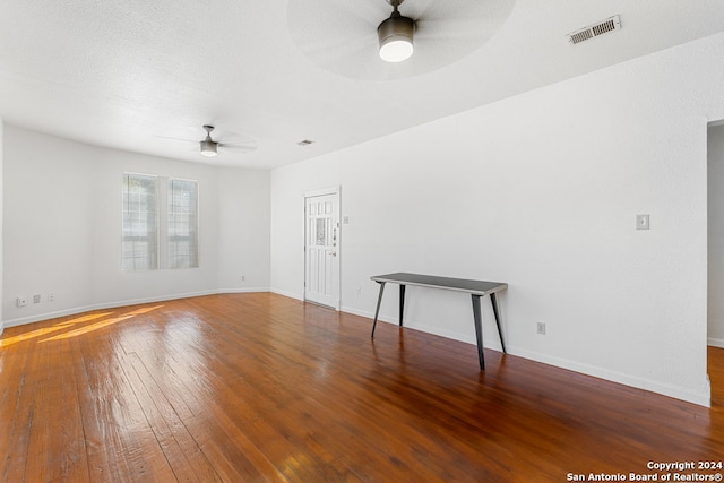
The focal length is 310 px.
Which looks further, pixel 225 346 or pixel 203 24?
pixel 225 346

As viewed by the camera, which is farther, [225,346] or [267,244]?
[267,244]

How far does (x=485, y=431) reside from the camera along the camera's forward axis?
6.58 ft

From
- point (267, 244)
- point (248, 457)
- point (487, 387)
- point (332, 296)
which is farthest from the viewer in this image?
point (267, 244)

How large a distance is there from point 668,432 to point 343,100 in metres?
3.77

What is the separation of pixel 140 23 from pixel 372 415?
3.17 meters

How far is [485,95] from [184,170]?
5677 millimetres

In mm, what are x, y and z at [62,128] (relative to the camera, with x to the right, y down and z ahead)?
(-4113, -1555, 4195)

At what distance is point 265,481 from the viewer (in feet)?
5.25

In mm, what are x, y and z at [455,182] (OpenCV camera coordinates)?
(1139, -718, 3727)

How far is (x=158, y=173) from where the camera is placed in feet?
19.1

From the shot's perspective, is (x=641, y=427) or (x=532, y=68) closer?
(x=641, y=427)

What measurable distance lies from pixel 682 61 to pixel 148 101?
487 cm

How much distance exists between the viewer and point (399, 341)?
3727mm

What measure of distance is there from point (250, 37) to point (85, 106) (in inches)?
103

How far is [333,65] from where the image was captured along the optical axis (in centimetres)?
228

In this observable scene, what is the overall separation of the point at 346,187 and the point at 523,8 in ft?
11.3

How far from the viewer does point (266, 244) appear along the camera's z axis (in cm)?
694

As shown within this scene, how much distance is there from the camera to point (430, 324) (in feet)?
13.0

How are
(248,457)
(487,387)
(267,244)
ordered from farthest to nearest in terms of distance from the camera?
(267,244) → (487,387) → (248,457)

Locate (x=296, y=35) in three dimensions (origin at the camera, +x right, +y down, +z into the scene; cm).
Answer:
(-43, -138, 204)

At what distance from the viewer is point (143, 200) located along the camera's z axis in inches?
223

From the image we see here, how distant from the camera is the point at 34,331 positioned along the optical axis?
13.1 feet
